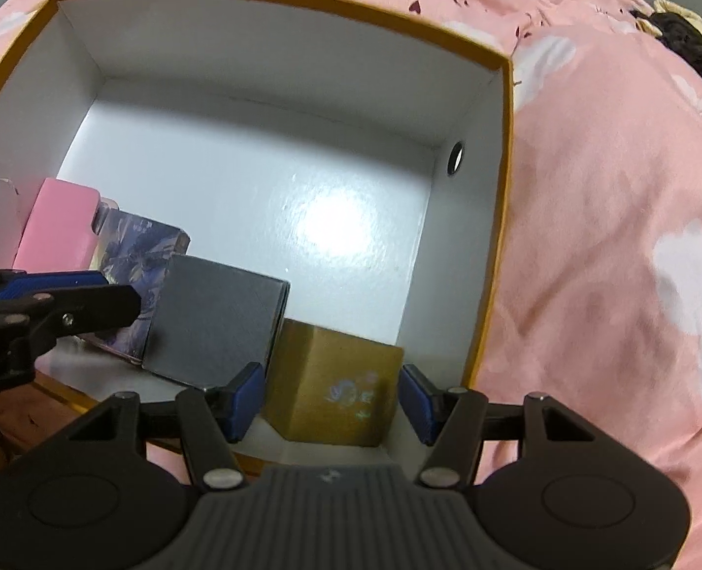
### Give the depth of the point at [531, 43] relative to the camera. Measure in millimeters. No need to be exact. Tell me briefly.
252 millimetres from the camera.

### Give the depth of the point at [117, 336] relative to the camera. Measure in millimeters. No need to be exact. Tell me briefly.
181 millimetres from the camera.

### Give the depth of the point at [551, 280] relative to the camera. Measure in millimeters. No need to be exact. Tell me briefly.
178 millimetres from the camera.

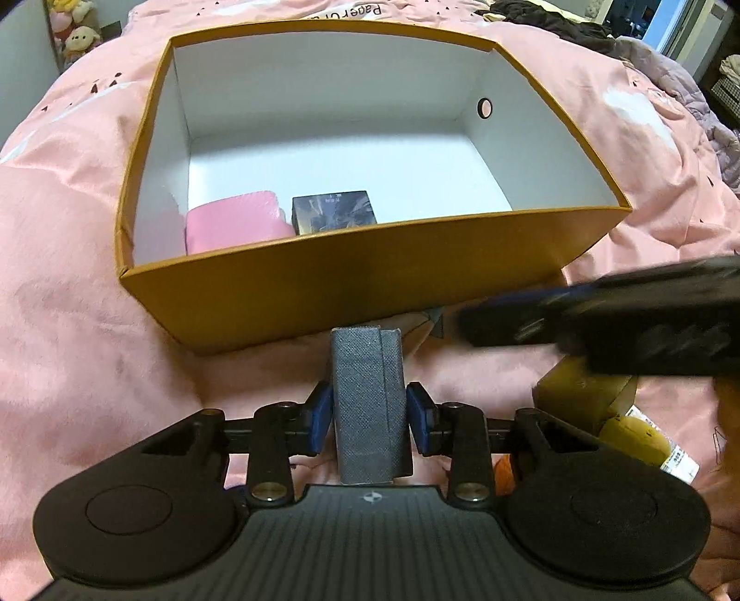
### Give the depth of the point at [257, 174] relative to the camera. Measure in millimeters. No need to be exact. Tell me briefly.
250 millimetres from the camera.

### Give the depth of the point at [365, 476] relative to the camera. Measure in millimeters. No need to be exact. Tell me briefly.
125 millimetres from the camera.

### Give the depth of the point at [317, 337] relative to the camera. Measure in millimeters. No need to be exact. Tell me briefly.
211 millimetres from the camera.

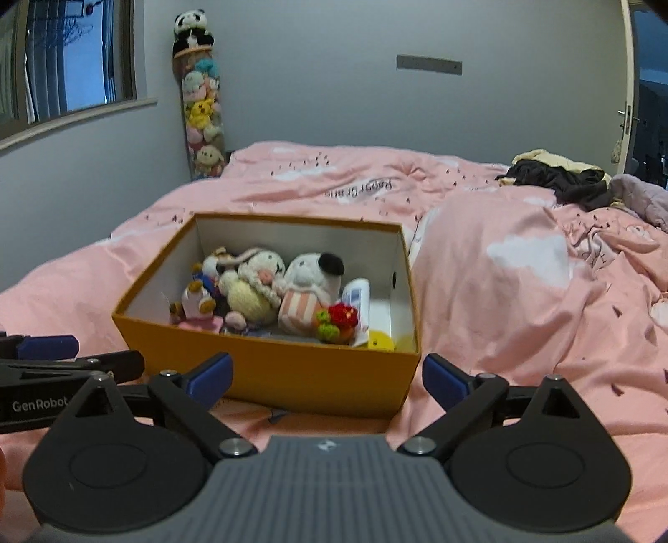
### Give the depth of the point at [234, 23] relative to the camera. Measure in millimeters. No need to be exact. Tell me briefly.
1536 millimetres from the camera.

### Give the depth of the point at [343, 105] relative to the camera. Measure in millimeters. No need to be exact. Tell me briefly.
1795 millimetres from the camera.

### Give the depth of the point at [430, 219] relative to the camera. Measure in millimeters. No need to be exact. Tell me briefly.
486 millimetres from the camera.

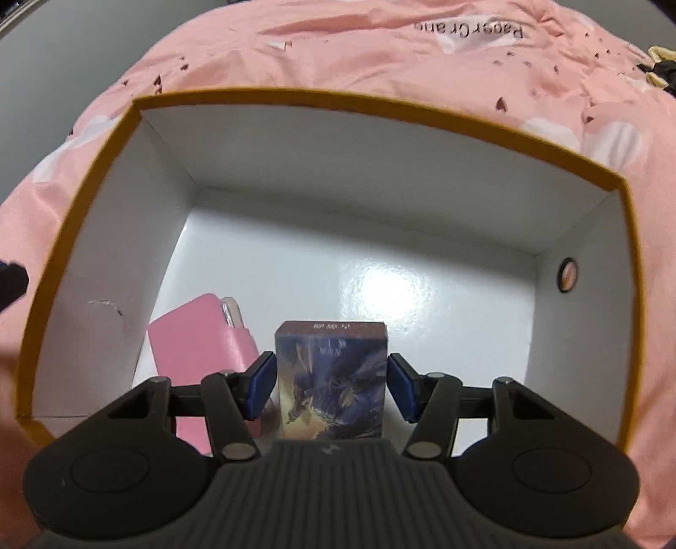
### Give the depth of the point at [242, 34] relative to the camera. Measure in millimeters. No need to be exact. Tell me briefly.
338 millimetres from the camera.

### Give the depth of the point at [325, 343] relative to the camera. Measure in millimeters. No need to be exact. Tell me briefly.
121 millimetres from the camera.

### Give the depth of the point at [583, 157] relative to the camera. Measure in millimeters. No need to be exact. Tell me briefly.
111 millimetres from the camera.

